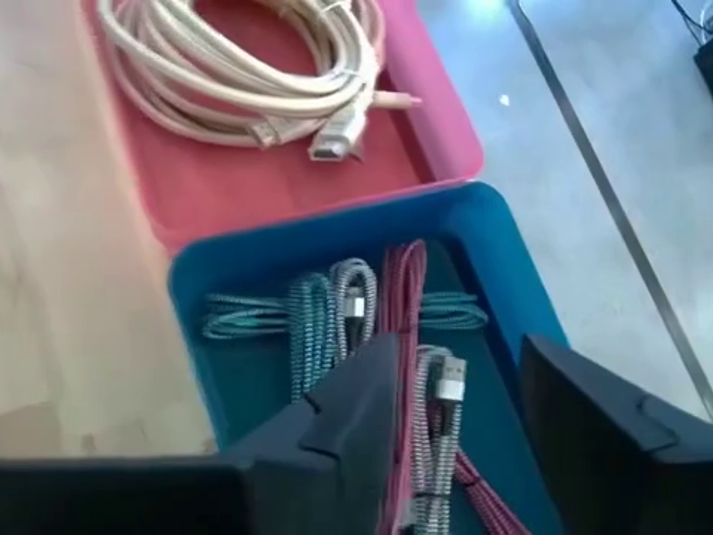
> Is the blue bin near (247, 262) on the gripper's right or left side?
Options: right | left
left
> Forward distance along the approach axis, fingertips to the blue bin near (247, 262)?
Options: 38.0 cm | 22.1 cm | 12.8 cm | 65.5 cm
12.8 cm
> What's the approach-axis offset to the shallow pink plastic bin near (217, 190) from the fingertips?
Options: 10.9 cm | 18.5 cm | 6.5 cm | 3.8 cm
18.5 cm
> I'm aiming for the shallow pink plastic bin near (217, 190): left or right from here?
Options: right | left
left
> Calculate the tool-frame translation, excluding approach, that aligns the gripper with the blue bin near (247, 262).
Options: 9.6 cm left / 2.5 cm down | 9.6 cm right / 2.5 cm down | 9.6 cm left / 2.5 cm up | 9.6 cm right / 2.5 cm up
9.6 cm left / 2.5 cm down
